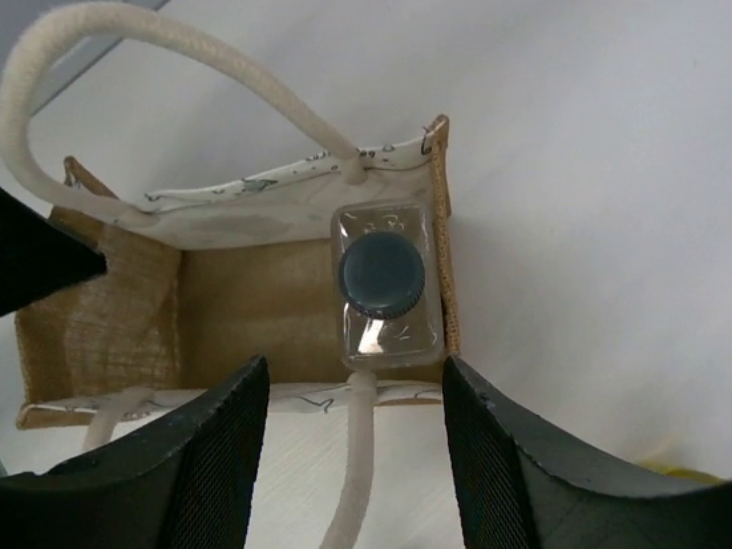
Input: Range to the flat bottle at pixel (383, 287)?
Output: Approx. 20.7 centimeters
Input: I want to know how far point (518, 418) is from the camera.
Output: Approx. 9.8 centimeters
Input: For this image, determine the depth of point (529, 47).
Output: Approx. 40.9 centimeters
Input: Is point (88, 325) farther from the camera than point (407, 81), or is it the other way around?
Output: Point (407, 81)
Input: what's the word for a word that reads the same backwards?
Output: A palindrome
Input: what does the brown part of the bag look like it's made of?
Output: It looks like a coarse woven fabric, similar to burlap or jute.
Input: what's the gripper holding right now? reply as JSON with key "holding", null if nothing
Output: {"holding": null}
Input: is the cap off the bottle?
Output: No, it's on.
